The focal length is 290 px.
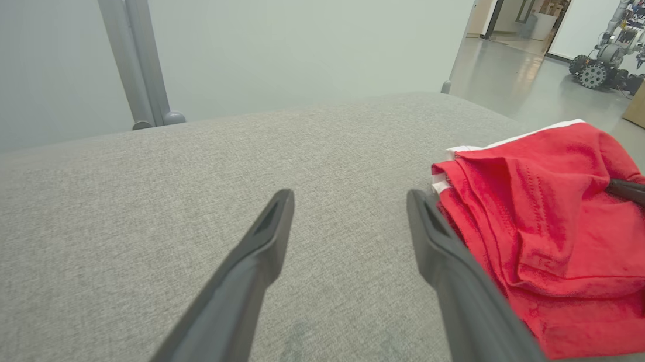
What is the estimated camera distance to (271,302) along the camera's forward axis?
0.158 metres

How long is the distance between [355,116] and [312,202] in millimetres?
201

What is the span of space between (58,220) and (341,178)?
0.205 meters

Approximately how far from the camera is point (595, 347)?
0.140 m

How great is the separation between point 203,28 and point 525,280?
0.660 meters

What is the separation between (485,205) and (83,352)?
23.6cm

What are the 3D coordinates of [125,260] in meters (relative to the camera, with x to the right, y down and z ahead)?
(-0.116, 0.047, 0.172)

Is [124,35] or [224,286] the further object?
[124,35]

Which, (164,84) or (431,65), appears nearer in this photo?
(164,84)

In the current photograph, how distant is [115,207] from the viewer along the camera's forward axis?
0.207 m

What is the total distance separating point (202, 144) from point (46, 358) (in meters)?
0.202

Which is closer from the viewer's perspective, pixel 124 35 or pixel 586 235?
pixel 586 235

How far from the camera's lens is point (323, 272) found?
175 mm

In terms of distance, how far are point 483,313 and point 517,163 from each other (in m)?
0.168

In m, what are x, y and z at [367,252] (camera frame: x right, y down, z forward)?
(0.030, 0.048, 0.191)

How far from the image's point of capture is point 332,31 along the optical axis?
2.389ft

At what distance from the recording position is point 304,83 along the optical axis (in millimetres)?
767

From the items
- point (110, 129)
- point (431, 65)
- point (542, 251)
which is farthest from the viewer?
point (431, 65)

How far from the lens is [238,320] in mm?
65

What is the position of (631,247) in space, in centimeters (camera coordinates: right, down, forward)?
(19.1, 4.1, 15.7)

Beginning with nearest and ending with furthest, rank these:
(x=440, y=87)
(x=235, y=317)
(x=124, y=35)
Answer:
(x=235, y=317)
(x=124, y=35)
(x=440, y=87)

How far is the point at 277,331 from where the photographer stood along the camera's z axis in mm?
146

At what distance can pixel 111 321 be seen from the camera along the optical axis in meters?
0.143
